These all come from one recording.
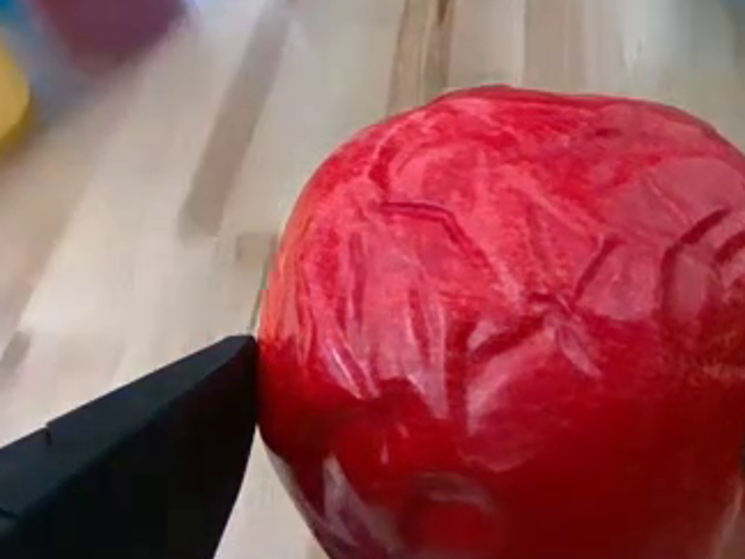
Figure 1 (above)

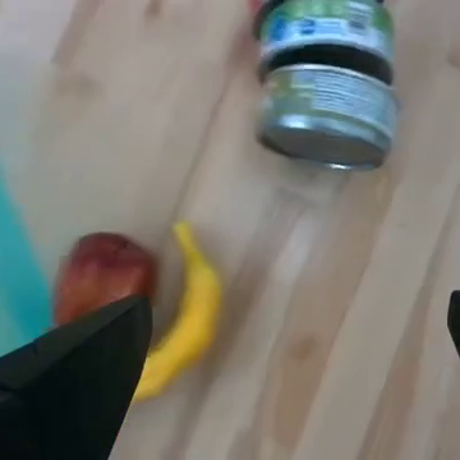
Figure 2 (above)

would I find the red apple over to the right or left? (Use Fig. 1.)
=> Right
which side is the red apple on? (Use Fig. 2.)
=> Left
